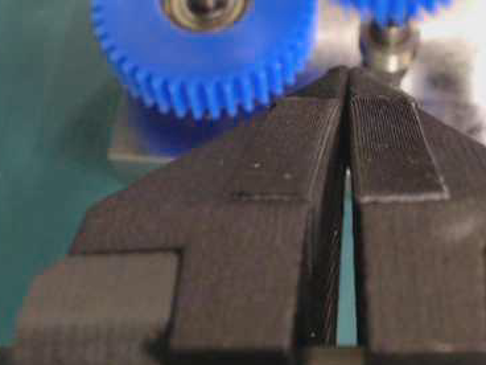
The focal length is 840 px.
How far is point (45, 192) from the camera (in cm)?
31.7
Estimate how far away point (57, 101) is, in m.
0.338
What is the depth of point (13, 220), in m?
0.311
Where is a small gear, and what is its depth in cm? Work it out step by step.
Position in the image: (213, 64)
Opposite edges: (93, 14), (314, 14)
Size in pixels = 314 - 93 = 221 px
Real size ≈ 7.5 cm
Distance from the camera = focal length * real size / size in pixels = 840 * 7.5 / 221 = 28.5 cm
